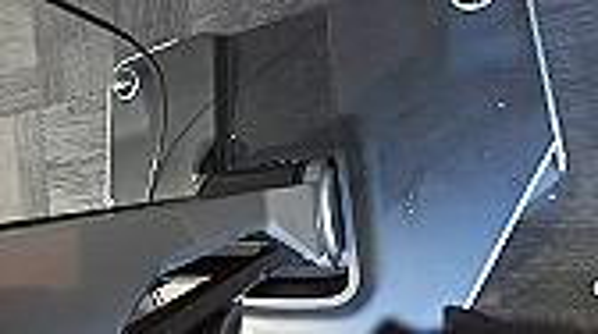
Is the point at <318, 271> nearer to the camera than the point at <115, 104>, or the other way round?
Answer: point at <318, 271>
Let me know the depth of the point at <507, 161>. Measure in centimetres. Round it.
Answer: 35
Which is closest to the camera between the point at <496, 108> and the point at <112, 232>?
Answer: point at <112, 232>
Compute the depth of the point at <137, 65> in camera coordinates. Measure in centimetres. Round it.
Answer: 55
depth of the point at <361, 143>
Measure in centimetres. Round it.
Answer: 40
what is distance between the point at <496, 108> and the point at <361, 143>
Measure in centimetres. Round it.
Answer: 16
